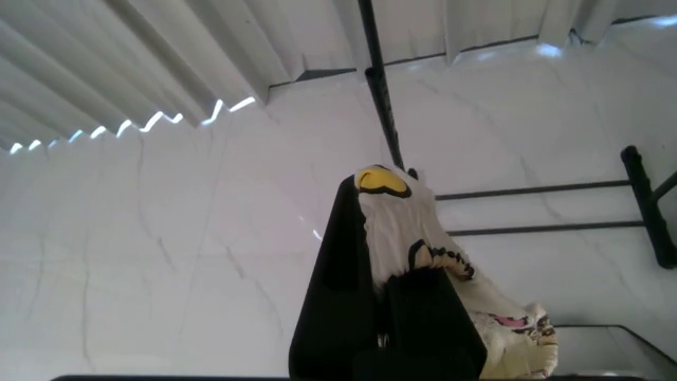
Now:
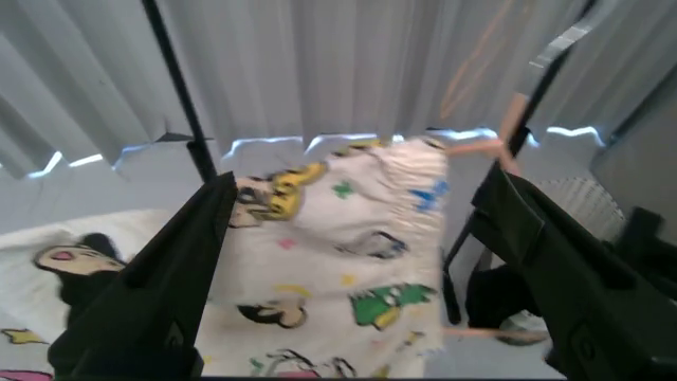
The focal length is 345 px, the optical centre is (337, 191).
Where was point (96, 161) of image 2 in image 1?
[250, 104]
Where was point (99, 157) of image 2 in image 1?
[252, 99]
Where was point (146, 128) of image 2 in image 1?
[287, 68]
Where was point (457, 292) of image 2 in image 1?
[672, 232]
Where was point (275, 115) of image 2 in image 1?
[418, 33]
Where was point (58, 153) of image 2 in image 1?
[220, 101]
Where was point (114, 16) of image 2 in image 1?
out of view
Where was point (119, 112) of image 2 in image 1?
[264, 54]
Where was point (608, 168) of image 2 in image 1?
out of view
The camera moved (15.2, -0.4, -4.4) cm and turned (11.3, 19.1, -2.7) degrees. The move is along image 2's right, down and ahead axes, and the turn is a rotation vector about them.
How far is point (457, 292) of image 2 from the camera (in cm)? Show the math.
Same point in image 1: (672, 232)
Lens distortion: small
Corrected for the turn = (672, 232) rotated by (-11.3, -19.1, 2.7) degrees = (503, 298)
Parallax in x = 503 - 457 = 46 px
Pixels from centre = 503 - 337 = 166 px
Depth = (focal length * move right - pixels from centre * move ahead) / parallax = (345 * 15.2 - 166 * (-4.4)) / 46 = (5244 - (-730.4)) / 46 = 5974.4 / 46 = 129.9 cm
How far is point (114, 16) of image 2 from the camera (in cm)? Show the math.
Same point in image 1: out of view, so can't triangulate
Depth ~ 122.8 cm
